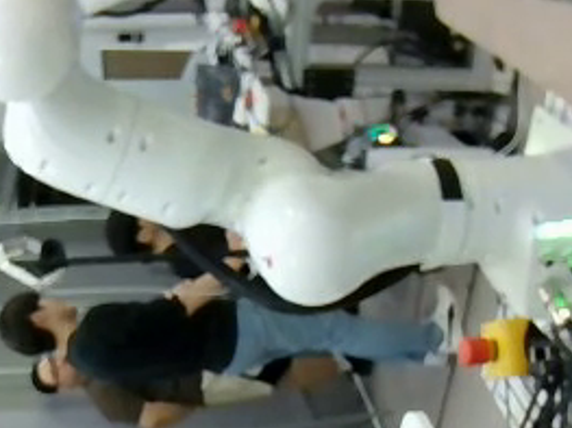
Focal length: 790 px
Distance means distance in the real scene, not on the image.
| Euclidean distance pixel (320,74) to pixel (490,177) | 1.56 m |
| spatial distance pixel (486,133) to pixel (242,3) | 0.94 m |
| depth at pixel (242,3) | 2.58 m |
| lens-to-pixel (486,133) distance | 2.72 m |
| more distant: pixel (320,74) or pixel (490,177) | Pixel (320,74) |
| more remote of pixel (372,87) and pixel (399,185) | Pixel (372,87) |
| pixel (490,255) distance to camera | 0.84 m |
